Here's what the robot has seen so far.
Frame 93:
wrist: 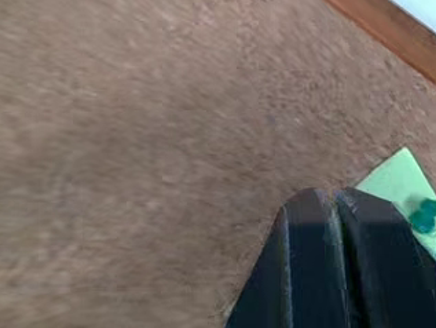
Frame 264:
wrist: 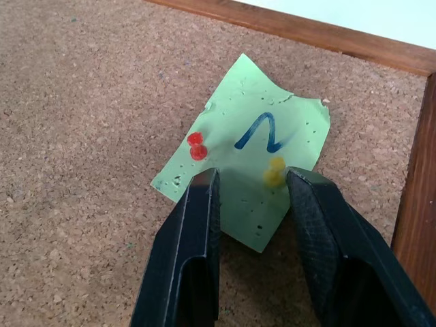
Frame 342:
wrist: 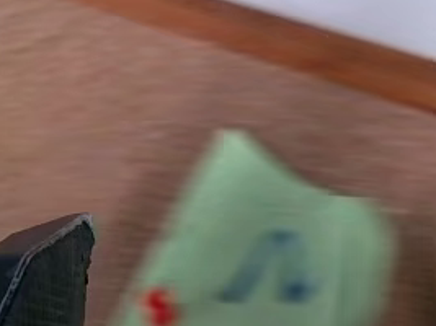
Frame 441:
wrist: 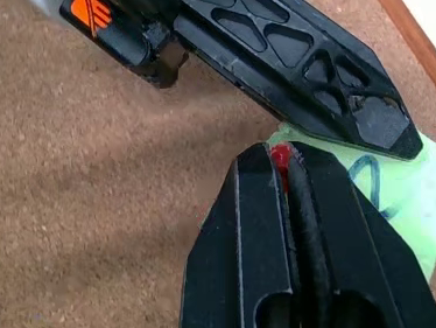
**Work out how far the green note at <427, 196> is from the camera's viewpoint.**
Looks like 133mm.

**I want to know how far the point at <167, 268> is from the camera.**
178mm or so.

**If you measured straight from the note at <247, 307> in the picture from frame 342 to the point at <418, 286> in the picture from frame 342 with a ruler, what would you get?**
Around 40mm, point to point.

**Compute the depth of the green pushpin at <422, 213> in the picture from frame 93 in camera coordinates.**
Somewhere near 158mm.

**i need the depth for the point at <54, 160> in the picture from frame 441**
The camera is 186mm from the point at <54, 160> in the picture from frame 441.

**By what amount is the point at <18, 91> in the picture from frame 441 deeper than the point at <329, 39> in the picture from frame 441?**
My estimate is 75mm.

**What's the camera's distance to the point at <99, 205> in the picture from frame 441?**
It's 182mm away.

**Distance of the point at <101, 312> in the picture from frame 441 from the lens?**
Close to 166mm.

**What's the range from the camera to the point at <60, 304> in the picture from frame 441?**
Around 164mm.

